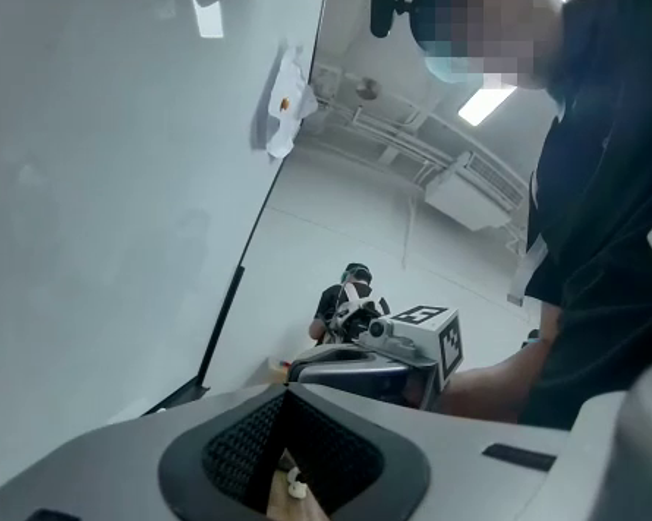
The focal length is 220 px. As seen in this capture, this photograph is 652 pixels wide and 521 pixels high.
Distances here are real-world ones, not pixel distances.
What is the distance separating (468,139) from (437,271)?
142.9 centimetres

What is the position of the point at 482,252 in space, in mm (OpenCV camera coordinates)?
(2167, -128, 2849)

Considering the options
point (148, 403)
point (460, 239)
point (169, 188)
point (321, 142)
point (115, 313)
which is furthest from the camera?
point (460, 239)

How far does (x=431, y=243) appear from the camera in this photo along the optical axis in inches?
102.97

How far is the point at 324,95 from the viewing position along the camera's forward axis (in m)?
1.812

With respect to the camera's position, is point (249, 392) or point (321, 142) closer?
point (249, 392)

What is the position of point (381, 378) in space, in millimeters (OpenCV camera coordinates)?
(49, 97, 171)

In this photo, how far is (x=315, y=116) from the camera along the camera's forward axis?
205.6 centimetres

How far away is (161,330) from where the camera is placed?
0.235 metres

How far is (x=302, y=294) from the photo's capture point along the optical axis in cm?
204.2

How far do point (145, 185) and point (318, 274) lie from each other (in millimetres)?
2008

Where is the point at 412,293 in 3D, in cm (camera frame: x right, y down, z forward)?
(94.6, 34.9, 238.6)

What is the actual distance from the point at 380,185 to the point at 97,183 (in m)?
2.752

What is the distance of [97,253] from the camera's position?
0.106 m

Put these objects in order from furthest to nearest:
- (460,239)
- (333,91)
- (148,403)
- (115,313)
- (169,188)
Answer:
(460,239) > (333,91) > (148,403) > (169,188) > (115,313)

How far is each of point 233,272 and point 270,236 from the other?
161.3 cm

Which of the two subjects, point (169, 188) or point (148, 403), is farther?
point (148, 403)

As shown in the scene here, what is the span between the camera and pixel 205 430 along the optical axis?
0.178 feet

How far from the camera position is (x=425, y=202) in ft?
8.950

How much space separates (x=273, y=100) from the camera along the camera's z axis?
320 mm

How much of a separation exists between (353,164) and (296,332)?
1990mm

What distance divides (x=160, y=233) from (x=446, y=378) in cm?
31.9

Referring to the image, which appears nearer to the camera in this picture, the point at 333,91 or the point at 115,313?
the point at 115,313
